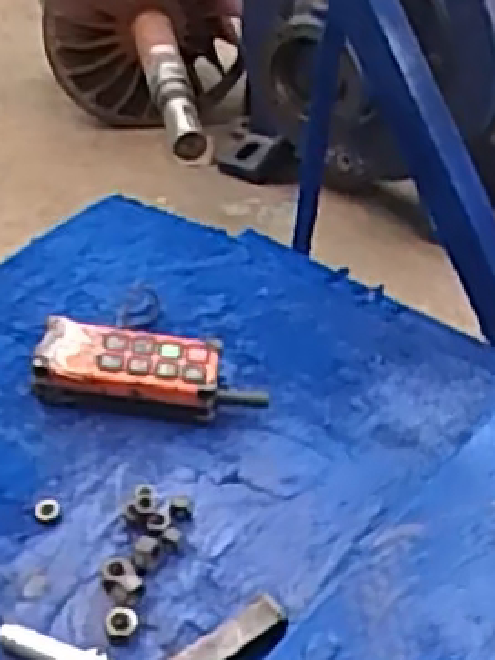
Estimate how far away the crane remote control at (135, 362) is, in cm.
97.9
